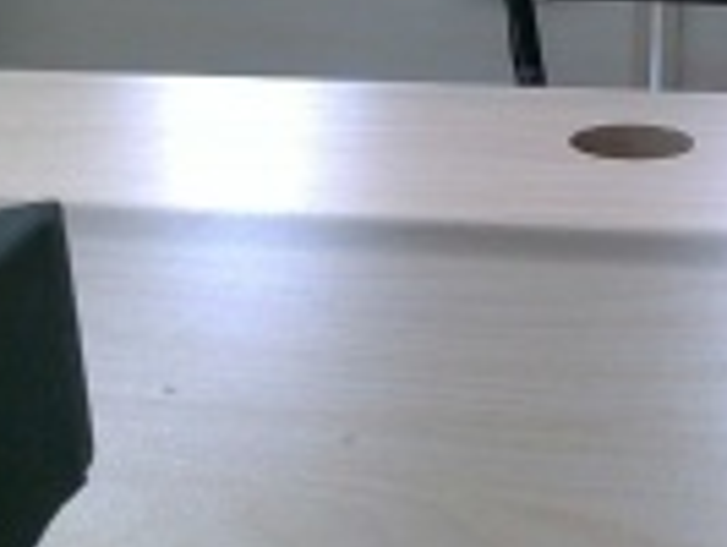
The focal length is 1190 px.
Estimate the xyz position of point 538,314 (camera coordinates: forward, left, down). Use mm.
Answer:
(332, -49, 11)

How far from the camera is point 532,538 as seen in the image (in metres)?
0.238

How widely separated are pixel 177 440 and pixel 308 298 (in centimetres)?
8.0

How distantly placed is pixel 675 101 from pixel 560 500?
1.106ft

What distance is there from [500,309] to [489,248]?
0.151 feet

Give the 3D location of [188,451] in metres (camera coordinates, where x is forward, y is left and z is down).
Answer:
(0.277, 0.037, 0.039)

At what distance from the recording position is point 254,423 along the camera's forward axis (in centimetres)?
28.7

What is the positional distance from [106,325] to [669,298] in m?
0.157

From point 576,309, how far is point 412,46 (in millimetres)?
1354

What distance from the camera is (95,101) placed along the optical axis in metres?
0.560

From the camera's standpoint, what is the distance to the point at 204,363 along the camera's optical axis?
0.315m

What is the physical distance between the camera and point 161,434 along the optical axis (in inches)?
11.19

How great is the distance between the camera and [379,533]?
24.3 cm

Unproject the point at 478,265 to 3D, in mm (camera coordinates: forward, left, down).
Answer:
(365, -36, -3)

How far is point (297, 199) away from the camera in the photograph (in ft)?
1.406

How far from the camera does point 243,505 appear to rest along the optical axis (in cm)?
25.6

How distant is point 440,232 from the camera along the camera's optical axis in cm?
39.4
